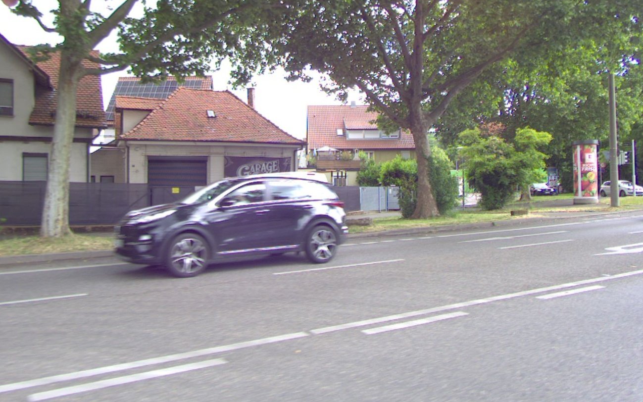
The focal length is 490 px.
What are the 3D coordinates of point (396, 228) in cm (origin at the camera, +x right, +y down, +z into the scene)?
(236, 85, 1595)

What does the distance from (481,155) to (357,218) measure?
22143 millimetres

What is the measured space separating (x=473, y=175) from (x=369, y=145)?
29.7 meters

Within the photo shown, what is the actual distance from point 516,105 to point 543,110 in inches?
265

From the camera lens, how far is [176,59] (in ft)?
53.4

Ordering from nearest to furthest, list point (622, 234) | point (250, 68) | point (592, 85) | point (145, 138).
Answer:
point (622, 234) → point (145, 138) → point (250, 68) → point (592, 85)

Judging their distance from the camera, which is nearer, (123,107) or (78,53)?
(78,53)

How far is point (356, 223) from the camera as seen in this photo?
996 cm

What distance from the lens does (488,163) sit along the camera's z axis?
1185 inches

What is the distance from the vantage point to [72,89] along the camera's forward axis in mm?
11772

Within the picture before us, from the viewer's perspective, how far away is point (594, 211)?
871 inches

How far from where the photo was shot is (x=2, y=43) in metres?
16.3

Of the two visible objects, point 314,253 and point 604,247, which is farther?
point 604,247

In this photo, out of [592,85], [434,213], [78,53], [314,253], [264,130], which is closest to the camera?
[314,253]

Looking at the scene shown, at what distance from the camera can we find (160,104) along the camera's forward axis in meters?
26.2

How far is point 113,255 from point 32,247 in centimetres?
175

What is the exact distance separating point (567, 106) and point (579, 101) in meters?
2.47

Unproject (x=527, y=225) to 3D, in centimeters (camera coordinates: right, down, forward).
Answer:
(664, 73, 1664)

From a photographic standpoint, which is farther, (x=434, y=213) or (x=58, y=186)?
(x=434, y=213)

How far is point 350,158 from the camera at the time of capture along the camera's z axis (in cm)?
5273

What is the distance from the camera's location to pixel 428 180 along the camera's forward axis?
70.0 feet

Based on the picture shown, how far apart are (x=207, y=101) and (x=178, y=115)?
2349 millimetres

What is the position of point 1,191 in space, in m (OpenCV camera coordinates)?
(-10.69, -0.28, 15.32)
